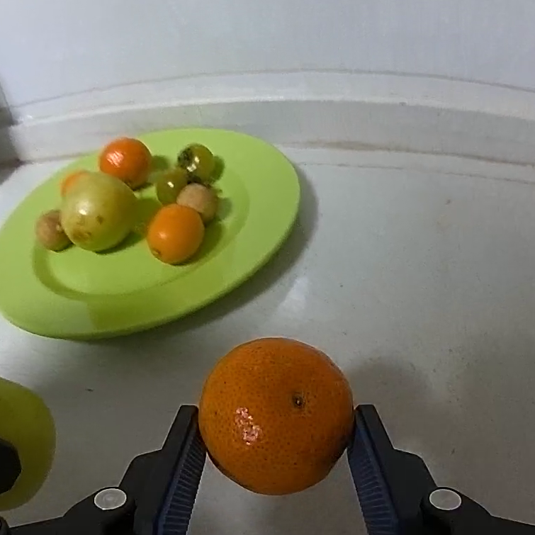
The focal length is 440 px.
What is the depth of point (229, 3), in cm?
28.1
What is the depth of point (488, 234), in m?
0.259
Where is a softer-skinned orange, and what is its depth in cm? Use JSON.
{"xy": [276, 414], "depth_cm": 9.9}
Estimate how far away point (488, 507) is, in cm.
14.8
